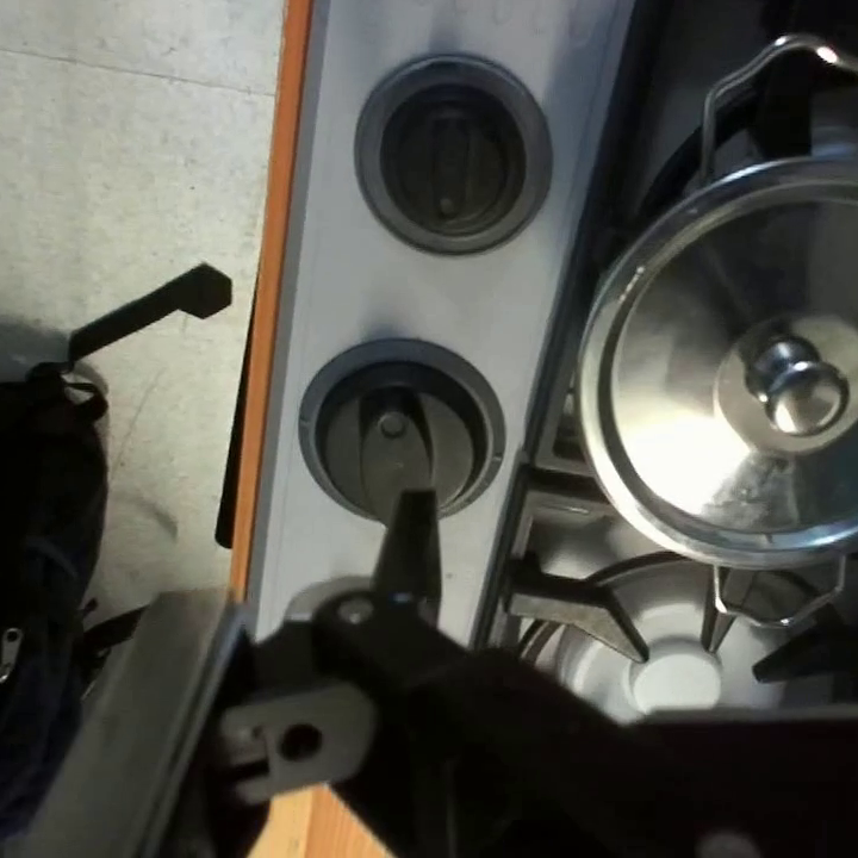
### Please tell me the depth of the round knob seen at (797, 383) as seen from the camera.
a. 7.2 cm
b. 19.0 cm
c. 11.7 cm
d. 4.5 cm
b

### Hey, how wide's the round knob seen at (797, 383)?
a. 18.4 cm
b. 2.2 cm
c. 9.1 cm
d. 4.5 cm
b

